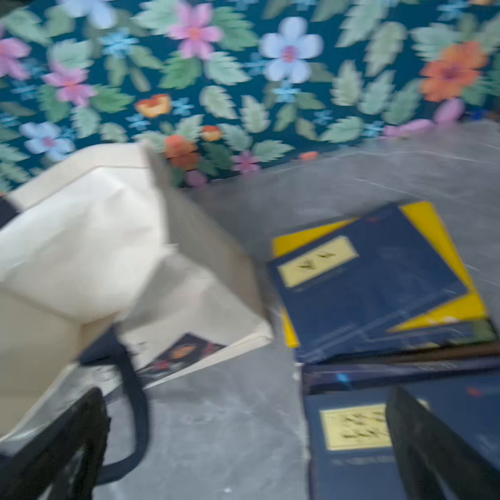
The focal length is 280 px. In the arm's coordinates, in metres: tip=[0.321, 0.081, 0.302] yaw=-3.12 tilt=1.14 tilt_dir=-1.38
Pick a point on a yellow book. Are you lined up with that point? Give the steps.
Yellow book: pixel (432, 221)
Where the gripper would land if lowered vertically: (322, 449)
Gap right in the image ≈ 0.170 m
Gap up in the image ≈ 0.212 m
Image right, in the arm's axes = (cos(yaw), sin(yaw)) = (cos(-3.12), sin(-3.12)) = (-1.000, -0.022)
Image up, in the arm's axes = (-sin(yaw), cos(yaw)) = (0.022, -1.000)
Move = gap right × image right + gap up × image up = 0.170 × (-1.000, -0.022) + 0.212 × (0.022, -1.000) = (-0.165, -0.216) m
New position = tip + move = (0.321, 0.081) + (-0.165, -0.216) = (0.156, -0.135) m
Distance to move = √((-0.165)² + (-0.216)²) = 0.272 m
Lined up (within 0.02 m)? 0.272 ≥ 0.02, so no
